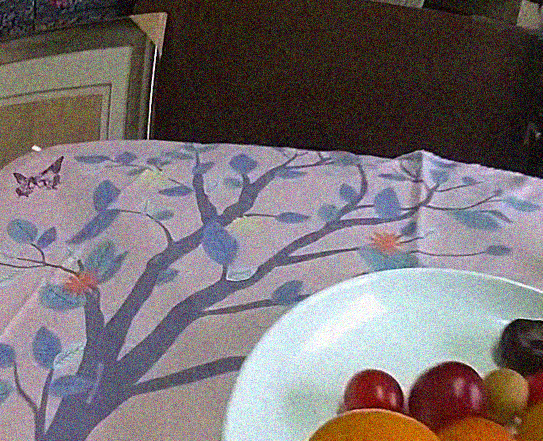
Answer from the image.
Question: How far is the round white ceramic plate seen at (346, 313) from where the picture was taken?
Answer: 259 mm.

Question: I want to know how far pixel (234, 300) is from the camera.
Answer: 303 mm.

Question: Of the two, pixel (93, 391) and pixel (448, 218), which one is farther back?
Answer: Pixel (448, 218).

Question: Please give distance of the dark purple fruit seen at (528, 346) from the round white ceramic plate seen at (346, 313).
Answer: 105 mm.

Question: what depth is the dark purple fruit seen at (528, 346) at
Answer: 237 mm.

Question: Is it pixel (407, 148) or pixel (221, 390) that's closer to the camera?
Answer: Pixel (221, 390).

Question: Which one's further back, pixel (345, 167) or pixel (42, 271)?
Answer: Pixel (345, 167).

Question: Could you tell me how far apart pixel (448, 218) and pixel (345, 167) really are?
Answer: 114 mm.

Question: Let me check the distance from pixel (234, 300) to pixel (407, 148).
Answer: 828 mm.

